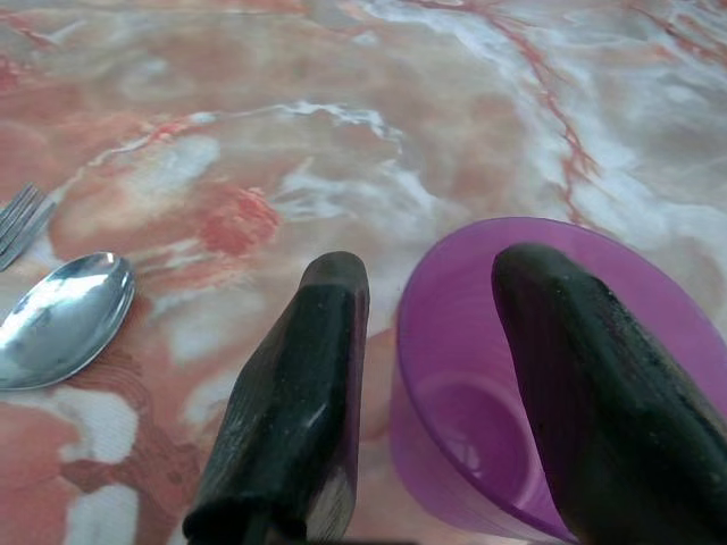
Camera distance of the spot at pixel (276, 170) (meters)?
Maybe 0.241m.
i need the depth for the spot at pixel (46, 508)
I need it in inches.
5.6in from the camera.
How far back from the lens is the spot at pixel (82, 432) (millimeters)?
I'd say 156mm.
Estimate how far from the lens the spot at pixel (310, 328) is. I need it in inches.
It's about 2.7in away.
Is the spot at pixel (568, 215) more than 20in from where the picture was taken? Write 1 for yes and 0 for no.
0
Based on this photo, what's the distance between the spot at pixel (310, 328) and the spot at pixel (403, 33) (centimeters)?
~34.1cm
